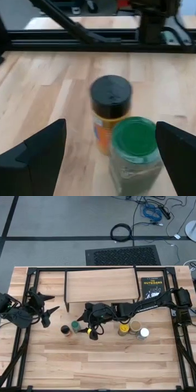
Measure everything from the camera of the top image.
Give the horizontal offset in the image from the fingertips to the green-lidded jar seen at (136, 146).
[A] right by 0.022 m
[B] left by 0.022 m
=> A
How much does the wrist need to advance for the fingertips to be even with the dark-lidded jar seen at (111, 108)?
[A] 0.010 m
[B] 0.035 m
[C] 0.065 m
[D] 0.018 m
=> C
How far forward along the gripper's axis does the green-lidded jar seen at (136, 146) sit relative to the gripper's fingertips?
[A] 0.027 m
[B] 0.043 m
[C] 0.016 m
=> A
